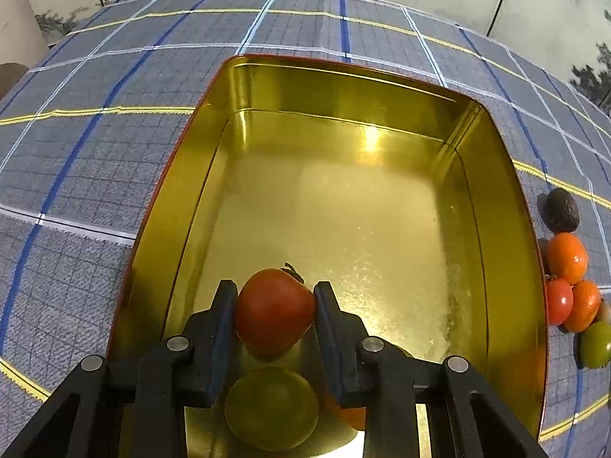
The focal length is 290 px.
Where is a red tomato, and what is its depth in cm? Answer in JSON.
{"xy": [274, 316], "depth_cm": 9.8}
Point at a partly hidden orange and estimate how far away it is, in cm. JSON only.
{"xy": [352, 415], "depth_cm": 9.1}
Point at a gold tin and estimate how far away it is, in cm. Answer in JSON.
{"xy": [503, 157], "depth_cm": 12.7}
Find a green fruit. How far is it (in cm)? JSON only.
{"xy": [272, 408], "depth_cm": 8.5}
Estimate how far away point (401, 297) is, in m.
0.138
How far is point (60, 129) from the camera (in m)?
0.204
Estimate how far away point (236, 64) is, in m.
0.159
